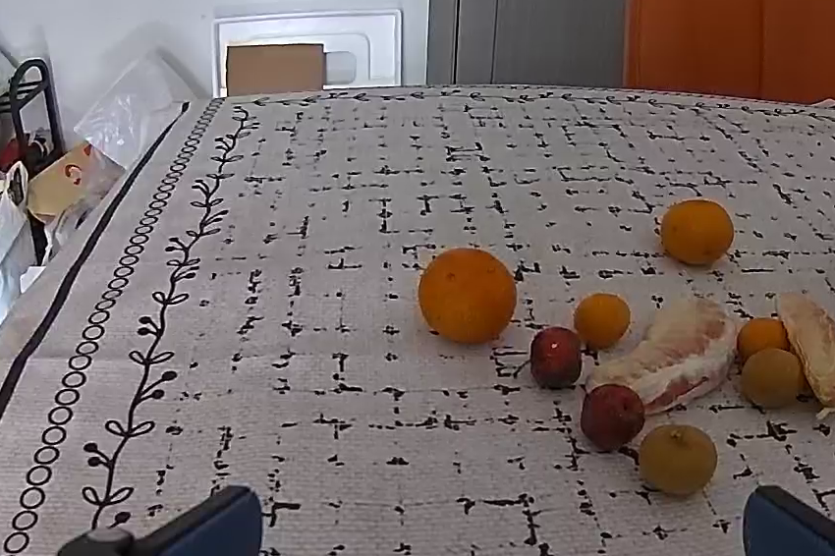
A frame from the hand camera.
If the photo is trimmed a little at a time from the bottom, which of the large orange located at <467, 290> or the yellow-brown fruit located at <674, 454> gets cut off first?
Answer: The yellow-brown fruit
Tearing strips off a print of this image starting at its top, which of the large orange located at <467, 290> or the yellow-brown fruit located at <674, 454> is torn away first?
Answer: The large orange
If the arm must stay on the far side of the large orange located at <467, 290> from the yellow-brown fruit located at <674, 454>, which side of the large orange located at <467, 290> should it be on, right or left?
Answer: Left
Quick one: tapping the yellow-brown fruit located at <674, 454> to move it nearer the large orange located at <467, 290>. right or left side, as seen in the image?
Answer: Right
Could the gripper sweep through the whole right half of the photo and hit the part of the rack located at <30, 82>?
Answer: No
